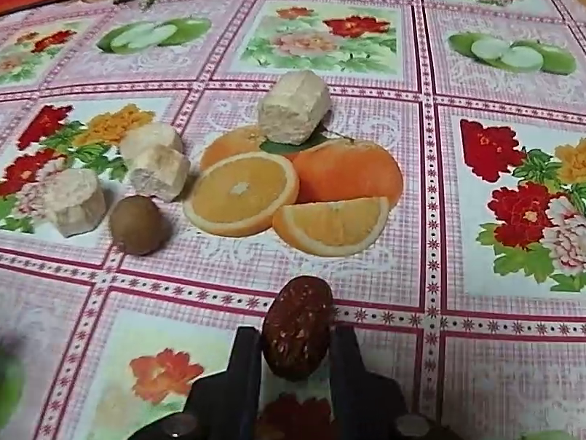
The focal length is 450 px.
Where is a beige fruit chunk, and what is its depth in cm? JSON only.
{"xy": [290, 111], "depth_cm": 18.1}
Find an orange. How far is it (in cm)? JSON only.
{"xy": [237, 197], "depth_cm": 18.0}
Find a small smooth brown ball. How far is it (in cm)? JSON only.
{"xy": [140, 226], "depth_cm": 15.4}
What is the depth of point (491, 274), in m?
0.149
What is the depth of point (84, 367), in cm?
13.9
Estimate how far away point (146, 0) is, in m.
0.319
